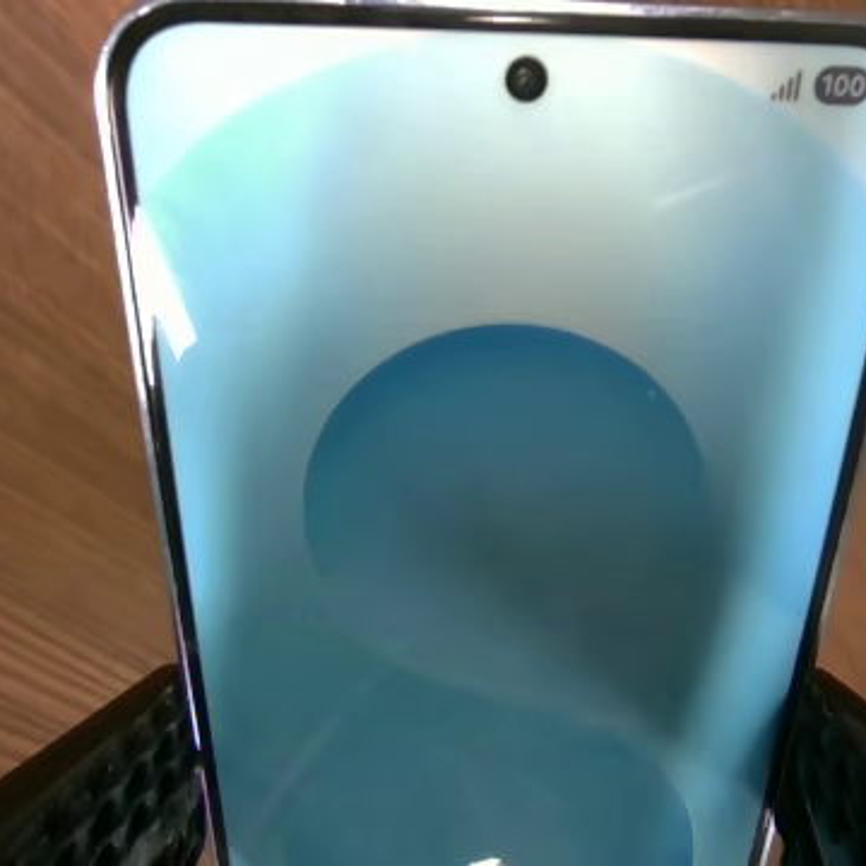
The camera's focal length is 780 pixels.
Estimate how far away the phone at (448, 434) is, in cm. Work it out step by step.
Actual size ~ 6.9 cm
Edge pixels: (147, 434), (859, 434)
Apparent size = 859 - 147 = 712 px
Distance from the camera = focal length * actual size / apparent size = 780 * 6.9 / 712 = 7.6 cm
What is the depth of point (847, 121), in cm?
6.6
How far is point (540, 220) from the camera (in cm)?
6.9
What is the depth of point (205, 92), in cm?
6.5
